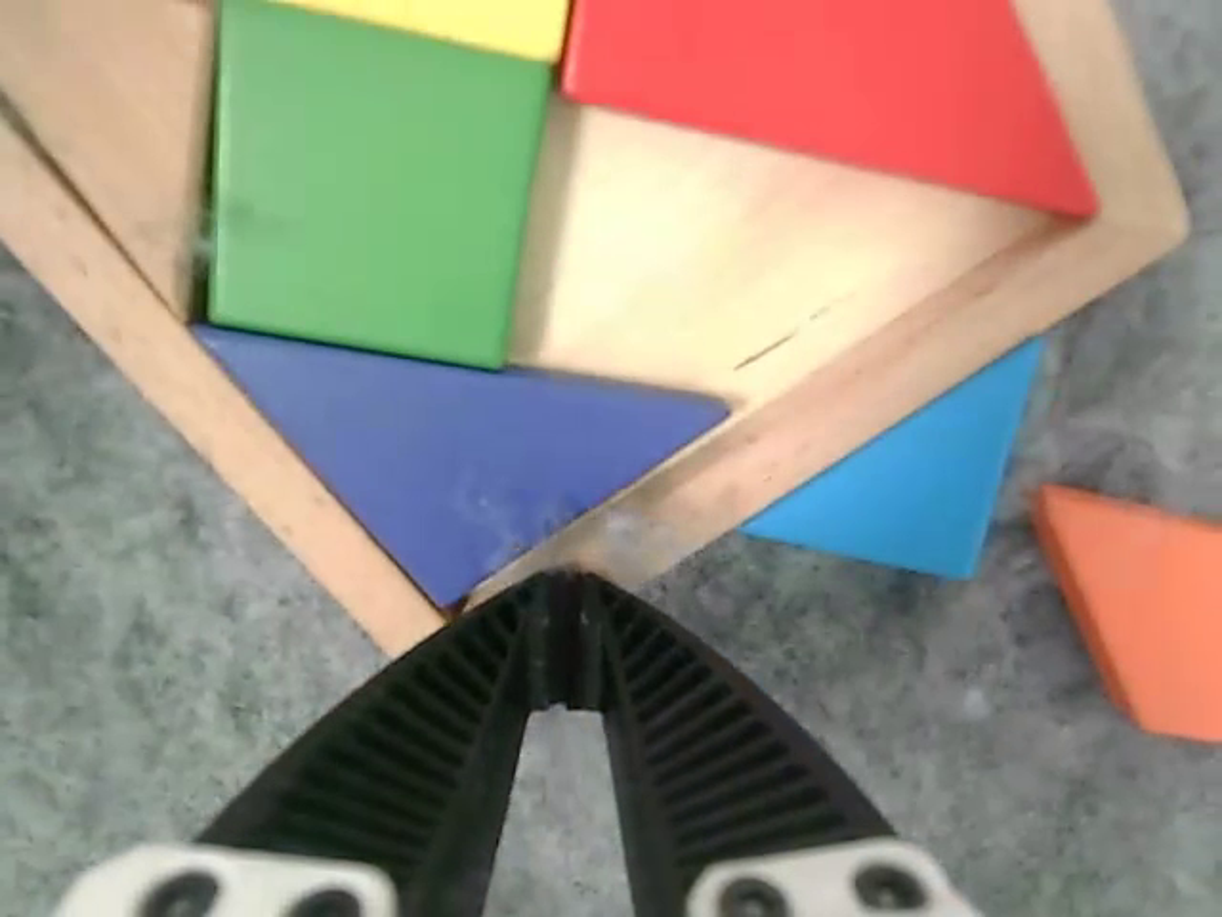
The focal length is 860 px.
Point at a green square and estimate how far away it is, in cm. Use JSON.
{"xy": [365, 182], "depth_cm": 10.1}
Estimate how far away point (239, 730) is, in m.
0.13
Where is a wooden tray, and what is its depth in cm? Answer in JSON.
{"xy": [841, 405], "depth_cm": 11.7}
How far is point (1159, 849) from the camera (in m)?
0.15
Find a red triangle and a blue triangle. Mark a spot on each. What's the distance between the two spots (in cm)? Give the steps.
Red triangle: pixel (821, 79), depth ~ 10.2 cm
Blue triangle: pixel (461, 440), depth ~ 11.2 cm
Difference across the image ~ 6.1 cm
Depth difference = 11.2 - 10.2 = 1.0 cm
Distance = sqrt(difference across the image**2 + depth difference**2) = sqrt(6.1**2 + 1.0**2) = 6.2 cm
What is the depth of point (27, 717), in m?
0.13
